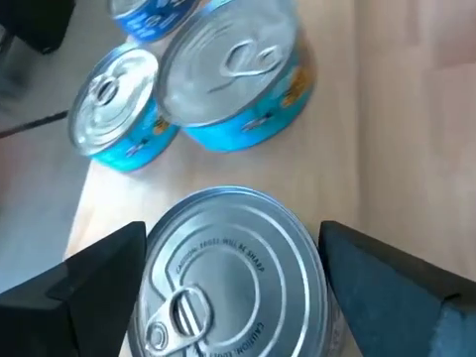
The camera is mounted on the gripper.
Operator: From fingertips to the can near (120, 132), what's the distance? Use a full sentence.
Robot: The can near (120, 132) is located 114 millimetres from the end effector's fingertips.
Operator: What's the distance between the gripper's fingertips and the blue-label tin near (237, 75)? Use a full sentence.
Robot: The straight-line distance between the gripper tips and the blue-label tin near (237, 75) is 84 millimetres.
